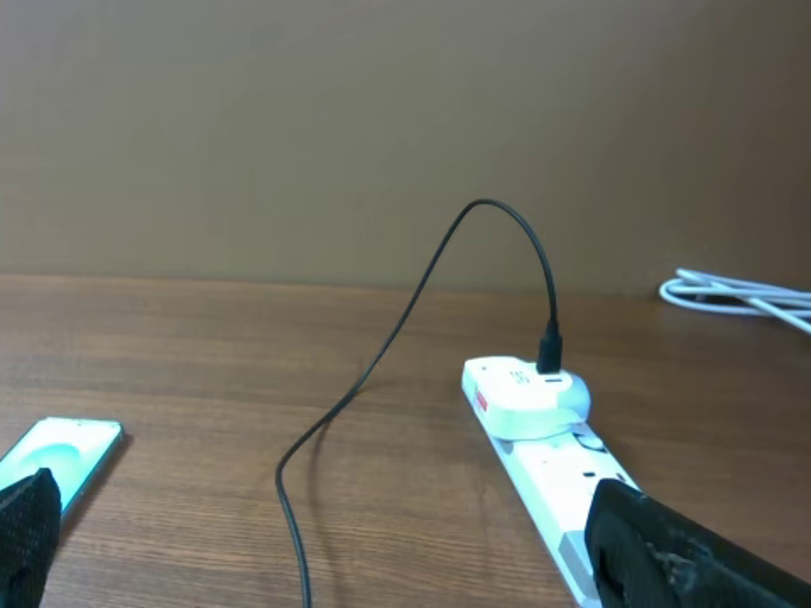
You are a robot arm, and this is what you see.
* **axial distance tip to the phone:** 22.5 centimetres.
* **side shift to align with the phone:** 17.6 centimetres to the left.
